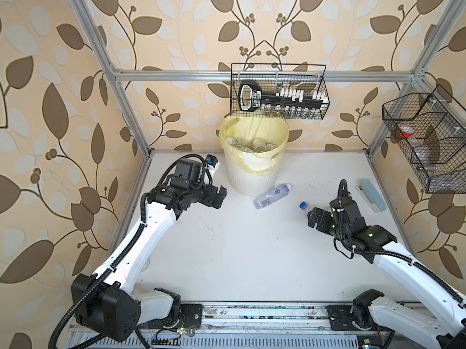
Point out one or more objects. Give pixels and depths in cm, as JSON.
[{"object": "yellow bin liner bag", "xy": [256, 145], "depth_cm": 98.7}, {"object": "white ribbed trash bin", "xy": [251, 175], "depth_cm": 89.5}]
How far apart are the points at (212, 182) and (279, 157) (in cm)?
30.0
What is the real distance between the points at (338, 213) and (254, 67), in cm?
64.0
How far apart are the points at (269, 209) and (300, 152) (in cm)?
38.9
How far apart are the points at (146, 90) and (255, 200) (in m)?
0.656
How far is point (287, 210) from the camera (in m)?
0.992
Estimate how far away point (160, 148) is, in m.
1.264
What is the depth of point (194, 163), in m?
0.601
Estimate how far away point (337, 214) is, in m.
0.618
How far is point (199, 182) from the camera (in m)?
0.701
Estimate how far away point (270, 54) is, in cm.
88.3
